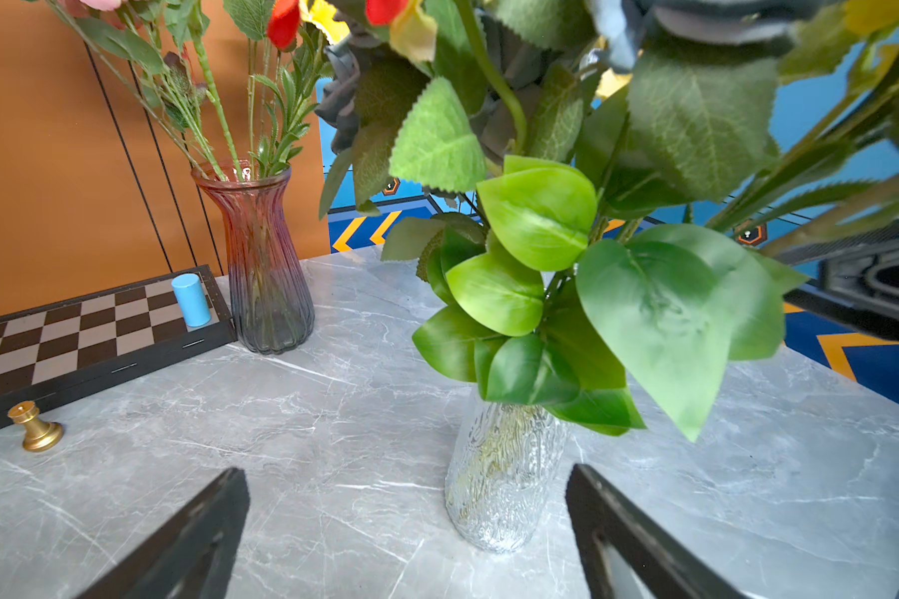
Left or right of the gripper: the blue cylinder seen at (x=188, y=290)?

Left

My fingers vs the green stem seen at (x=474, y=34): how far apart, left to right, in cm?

Right 2.1 cm

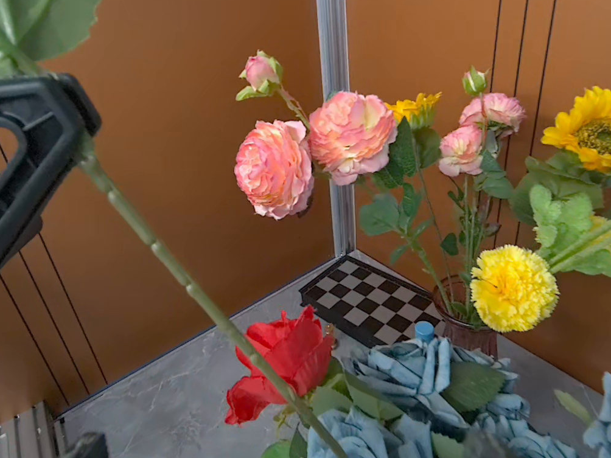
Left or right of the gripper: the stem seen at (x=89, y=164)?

Left

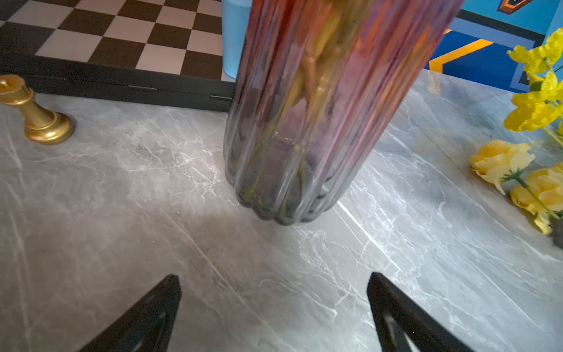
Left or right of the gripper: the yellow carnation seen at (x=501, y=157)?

Right

